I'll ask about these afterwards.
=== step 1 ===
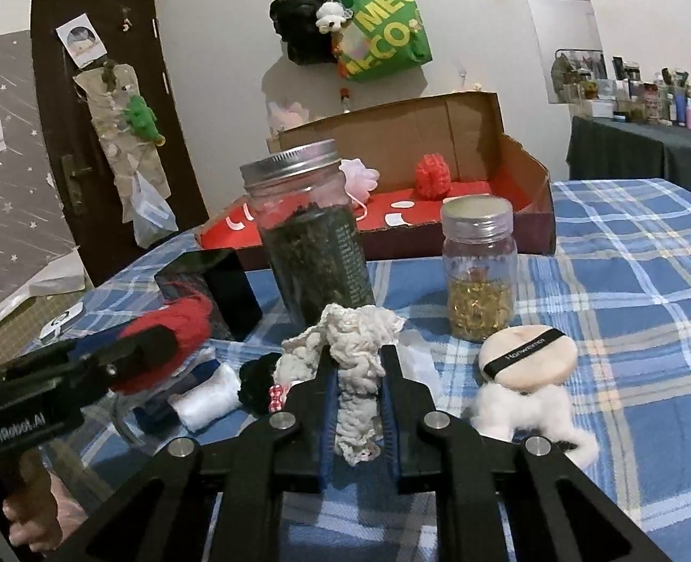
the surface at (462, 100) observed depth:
41.1 centimetres
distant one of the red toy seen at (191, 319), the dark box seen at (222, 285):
the dark box
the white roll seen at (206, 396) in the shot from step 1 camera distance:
17.3 centimetres
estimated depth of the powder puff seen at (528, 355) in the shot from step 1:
14.7 centimetres
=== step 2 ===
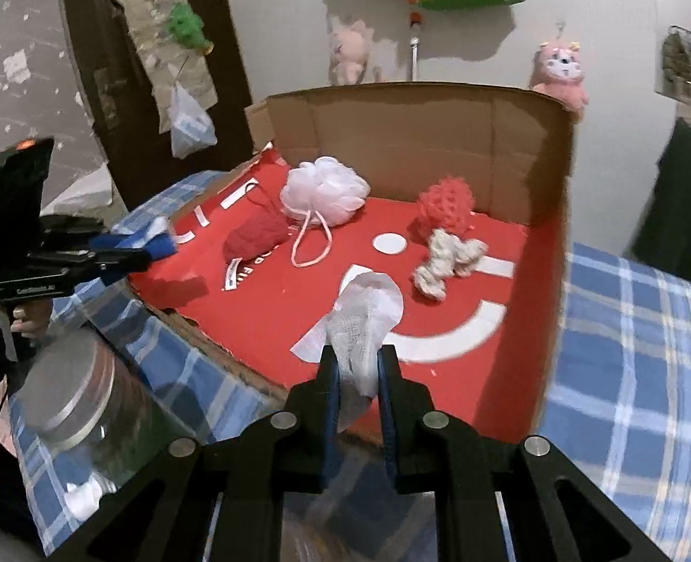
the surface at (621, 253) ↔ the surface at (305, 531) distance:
137.2 centimetres
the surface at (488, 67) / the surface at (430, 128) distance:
86.6 centimetres
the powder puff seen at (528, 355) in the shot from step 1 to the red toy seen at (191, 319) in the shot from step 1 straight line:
17.4 centimetres
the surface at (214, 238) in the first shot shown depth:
36.8 centimetres
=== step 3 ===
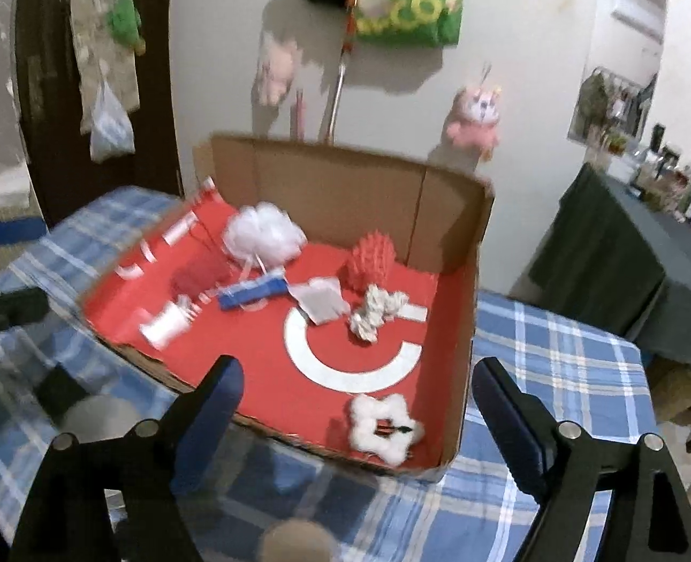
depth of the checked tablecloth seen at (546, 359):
31.4 centimetres
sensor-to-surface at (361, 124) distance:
114.3 centimetres
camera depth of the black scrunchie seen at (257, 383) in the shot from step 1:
16.8 centimetres
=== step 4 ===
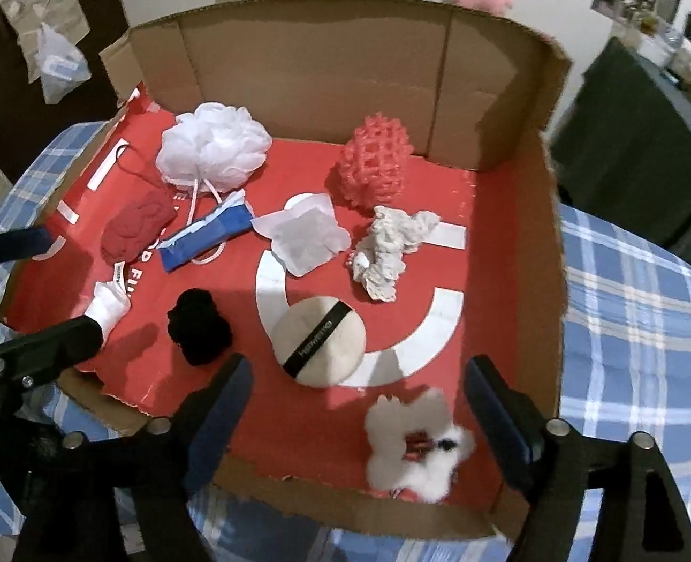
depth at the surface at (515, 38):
14.7 centimetres
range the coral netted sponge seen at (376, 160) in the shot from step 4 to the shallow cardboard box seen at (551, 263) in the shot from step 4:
12.0 centimetres
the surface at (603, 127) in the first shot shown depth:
70.5 centimetres
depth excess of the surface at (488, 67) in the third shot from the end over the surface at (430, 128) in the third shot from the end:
54.9 centimetres
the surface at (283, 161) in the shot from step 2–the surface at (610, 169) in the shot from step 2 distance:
106.9 centimetres
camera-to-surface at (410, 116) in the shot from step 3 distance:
106.1 centimetres
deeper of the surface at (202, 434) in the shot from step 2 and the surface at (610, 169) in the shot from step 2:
the surface at (610, 169) in the shot from step 2
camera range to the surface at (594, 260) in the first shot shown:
21.4 centimetres
